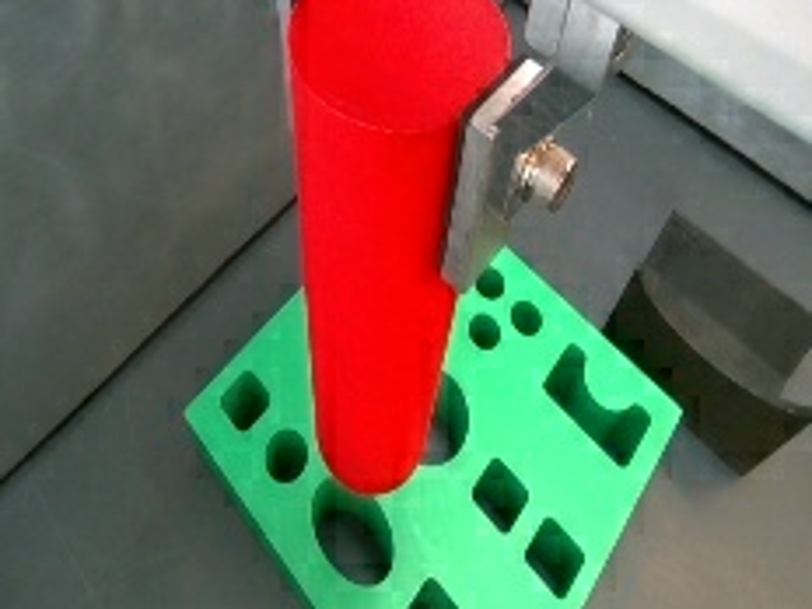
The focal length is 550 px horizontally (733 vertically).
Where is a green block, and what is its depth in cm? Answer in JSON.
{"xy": [491, 551], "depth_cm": 31.4}
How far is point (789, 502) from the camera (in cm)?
37.9
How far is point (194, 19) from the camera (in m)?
0.417
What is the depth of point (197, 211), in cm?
43.7
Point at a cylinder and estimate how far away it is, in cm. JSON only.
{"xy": [390, 54], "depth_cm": 12.4}
